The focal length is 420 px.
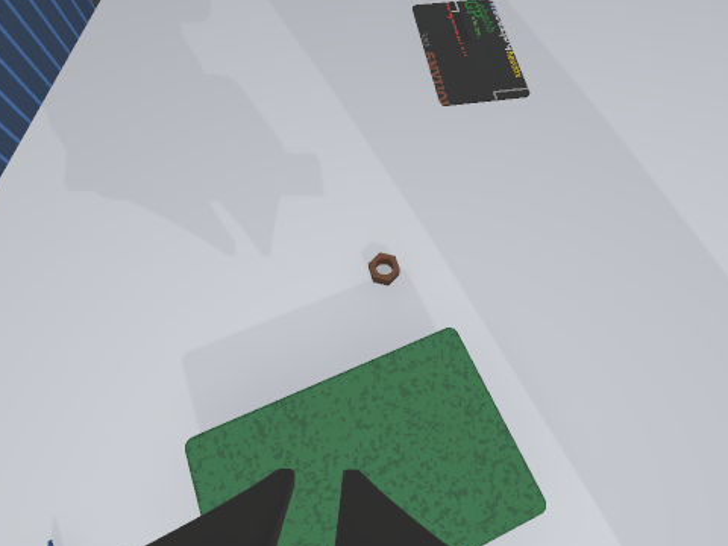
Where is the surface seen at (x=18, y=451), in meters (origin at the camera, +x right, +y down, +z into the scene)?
(-0.136, 0.071, 0.168)

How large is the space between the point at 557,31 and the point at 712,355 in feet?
0.689

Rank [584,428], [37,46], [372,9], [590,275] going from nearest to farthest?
[584,428] → [590,275] → [372,9] → [37,46]

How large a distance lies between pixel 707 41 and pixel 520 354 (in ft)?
0.814

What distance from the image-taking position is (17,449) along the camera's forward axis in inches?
6.62

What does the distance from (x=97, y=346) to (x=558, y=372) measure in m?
0.201

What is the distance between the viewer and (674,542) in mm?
156

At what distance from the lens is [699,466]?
16.6cm

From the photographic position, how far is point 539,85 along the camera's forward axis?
0.247 meters

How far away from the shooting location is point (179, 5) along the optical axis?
27.2 cm

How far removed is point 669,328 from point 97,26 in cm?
36.0

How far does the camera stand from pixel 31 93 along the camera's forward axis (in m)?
0.585

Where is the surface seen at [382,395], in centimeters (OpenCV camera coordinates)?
(0.7, 4.4, 14.9)

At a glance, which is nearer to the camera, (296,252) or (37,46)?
(296,252)

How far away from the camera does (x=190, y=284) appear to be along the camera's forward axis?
0.196 metres

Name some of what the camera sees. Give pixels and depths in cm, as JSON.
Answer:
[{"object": "sponge", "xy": [382, 433], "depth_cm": 14.4}, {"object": "card", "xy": [469, 52], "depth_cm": 25.7}, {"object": "nut", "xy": [387, 261], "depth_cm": 19.7}]

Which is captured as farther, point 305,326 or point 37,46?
point 37,46

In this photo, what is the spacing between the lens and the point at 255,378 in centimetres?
18.0
